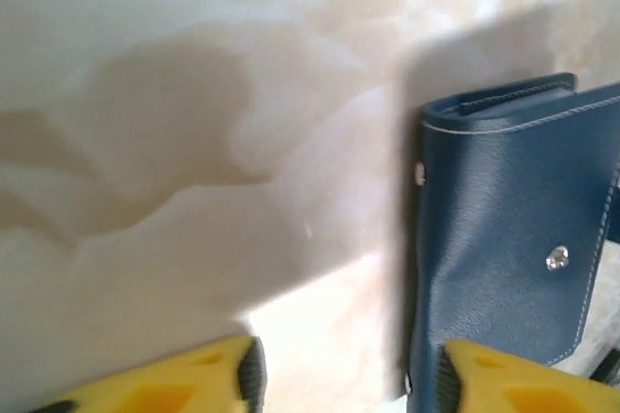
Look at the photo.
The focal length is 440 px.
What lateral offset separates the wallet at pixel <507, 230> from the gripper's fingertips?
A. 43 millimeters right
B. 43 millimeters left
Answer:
A.
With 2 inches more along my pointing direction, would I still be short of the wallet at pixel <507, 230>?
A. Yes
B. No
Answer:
B.
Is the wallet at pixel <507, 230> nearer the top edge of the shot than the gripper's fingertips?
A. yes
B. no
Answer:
A.
